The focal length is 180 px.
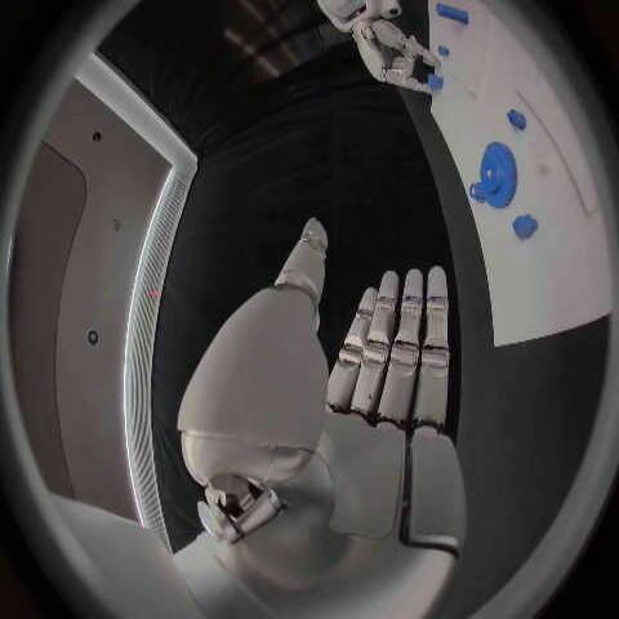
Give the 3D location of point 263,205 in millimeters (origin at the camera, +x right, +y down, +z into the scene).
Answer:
(-261, -450, 843)

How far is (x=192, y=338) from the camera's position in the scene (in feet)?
2.79

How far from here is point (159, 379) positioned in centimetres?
90.3

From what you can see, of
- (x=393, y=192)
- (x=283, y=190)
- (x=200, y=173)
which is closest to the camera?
(x=393, y=192)

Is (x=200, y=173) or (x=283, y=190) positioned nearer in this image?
(x=283, y=190)

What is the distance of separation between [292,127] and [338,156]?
18.05 inches

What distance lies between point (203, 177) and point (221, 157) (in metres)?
0.21

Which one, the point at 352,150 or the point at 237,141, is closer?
the point at 352,150

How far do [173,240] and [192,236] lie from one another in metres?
0.24

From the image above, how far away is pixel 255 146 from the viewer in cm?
97.9

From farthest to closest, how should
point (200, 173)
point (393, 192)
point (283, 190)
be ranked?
point (200, 173) > point (283, 190) > point (393, 192)

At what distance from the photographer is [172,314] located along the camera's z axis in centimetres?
95.9

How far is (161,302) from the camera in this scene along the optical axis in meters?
1.00

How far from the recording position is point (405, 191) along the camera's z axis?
555mm

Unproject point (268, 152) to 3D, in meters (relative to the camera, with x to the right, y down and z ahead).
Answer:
(-0.278, -0.801, 0.911)

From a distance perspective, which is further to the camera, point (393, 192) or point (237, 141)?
point (237, 141)

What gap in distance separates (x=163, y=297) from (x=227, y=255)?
679 millimetres

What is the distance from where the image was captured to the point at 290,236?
0.74m

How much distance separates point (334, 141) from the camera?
733 millimetres

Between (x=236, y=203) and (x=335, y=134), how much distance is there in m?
0.65

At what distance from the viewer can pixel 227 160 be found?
3.552 ft

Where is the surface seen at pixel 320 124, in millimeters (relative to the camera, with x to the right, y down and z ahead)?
(41, -858, 786)

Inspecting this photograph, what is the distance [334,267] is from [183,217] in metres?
1.38
